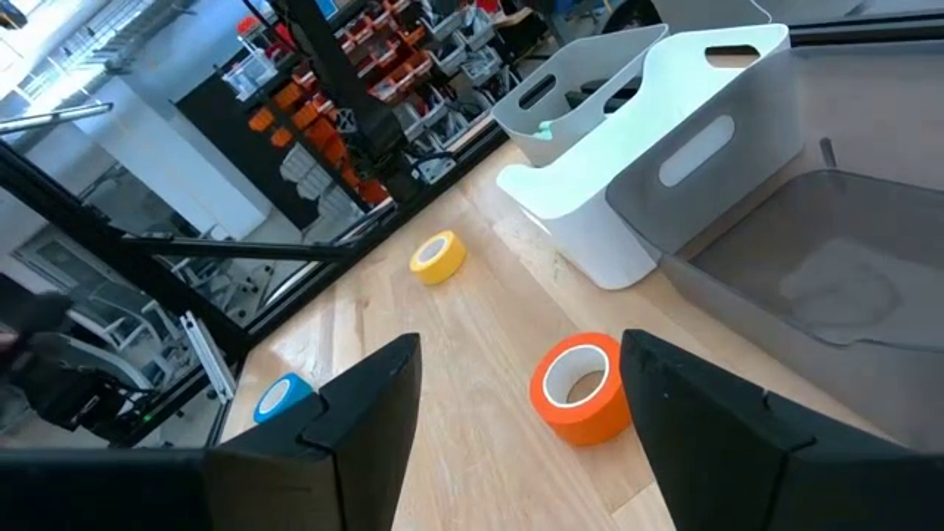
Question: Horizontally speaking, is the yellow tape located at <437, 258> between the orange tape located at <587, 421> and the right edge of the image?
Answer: No.

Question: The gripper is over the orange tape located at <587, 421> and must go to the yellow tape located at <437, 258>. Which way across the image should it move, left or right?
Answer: Left.

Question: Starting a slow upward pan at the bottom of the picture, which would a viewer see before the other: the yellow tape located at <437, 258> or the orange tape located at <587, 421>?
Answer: The orange tape.

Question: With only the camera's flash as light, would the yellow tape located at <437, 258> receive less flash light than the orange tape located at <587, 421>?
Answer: Yes.

